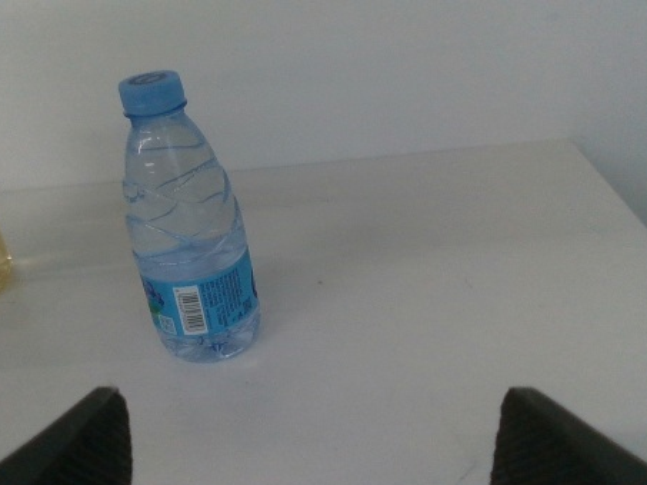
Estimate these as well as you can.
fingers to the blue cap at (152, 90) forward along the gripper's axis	8.7 inches.
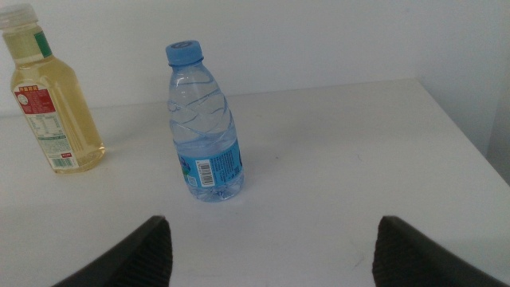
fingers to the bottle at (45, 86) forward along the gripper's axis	12.3 inches.
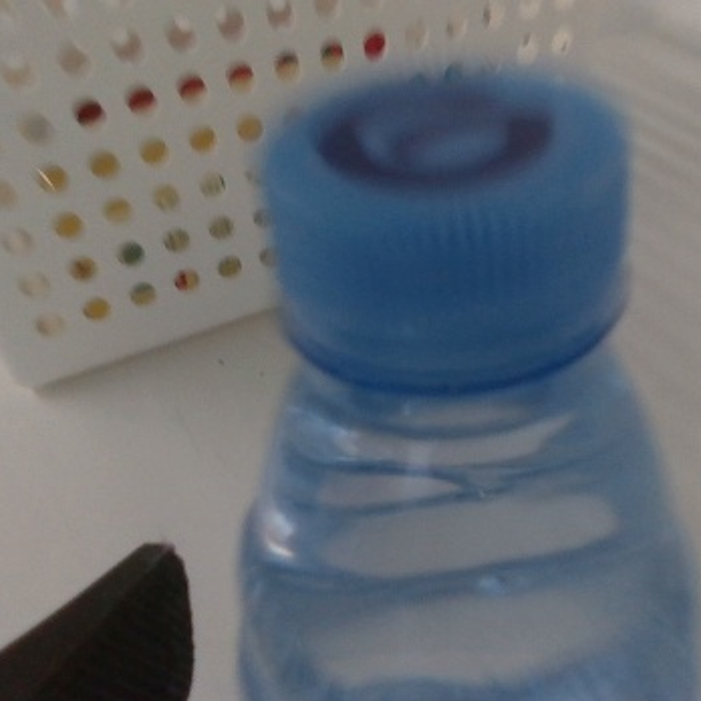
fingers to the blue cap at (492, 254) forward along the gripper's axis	10.2 inches.
